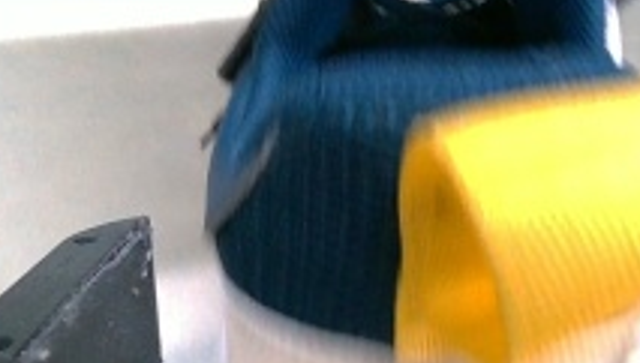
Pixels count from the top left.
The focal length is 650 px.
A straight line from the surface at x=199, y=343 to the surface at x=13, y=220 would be 2.8 in long.
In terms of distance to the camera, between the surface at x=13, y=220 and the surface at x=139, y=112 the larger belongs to the surface at x=139, y=112.
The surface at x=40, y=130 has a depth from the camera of 8.9 in.
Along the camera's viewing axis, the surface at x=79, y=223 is 7.8 in out.
